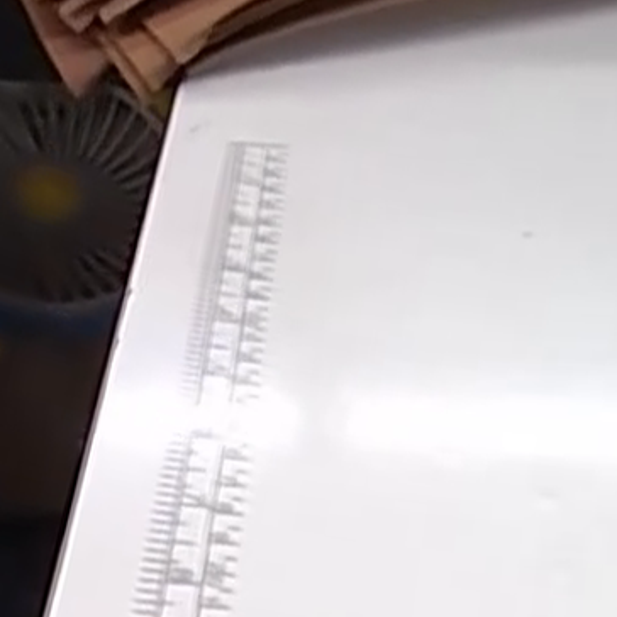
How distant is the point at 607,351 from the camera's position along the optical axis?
59.0 cm

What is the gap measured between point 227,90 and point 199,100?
1.2 centimetres

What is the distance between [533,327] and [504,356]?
0.068 ft

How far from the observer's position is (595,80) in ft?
1.672

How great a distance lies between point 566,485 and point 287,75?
0.257m

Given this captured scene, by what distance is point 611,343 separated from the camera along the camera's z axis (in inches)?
23.10

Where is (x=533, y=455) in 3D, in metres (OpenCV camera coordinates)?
(0.109, 0.071, 0.625)

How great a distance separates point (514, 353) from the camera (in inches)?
23.50

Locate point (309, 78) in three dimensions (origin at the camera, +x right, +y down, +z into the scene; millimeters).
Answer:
(0, -91, 509)

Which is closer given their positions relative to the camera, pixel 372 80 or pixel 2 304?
pixel 372 80

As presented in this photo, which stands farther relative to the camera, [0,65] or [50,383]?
[50,383]

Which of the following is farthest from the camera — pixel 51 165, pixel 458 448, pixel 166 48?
pixel 51 165

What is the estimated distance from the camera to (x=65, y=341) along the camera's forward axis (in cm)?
91.5

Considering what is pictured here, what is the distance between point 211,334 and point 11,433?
605mm

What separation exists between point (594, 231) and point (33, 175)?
455 mm

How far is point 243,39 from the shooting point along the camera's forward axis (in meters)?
0.504

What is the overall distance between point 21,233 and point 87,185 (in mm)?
74

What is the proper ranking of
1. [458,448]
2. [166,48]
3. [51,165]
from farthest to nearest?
[51,165] → [458,448] → [166,48]

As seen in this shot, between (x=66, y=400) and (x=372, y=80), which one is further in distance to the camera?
(x=66, y=400)

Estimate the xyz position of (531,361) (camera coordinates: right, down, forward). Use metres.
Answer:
(0.104, 0.025, 0.599)

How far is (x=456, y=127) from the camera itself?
1.693 ft

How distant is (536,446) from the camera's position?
2.044 feet

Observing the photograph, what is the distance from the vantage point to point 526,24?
547mm
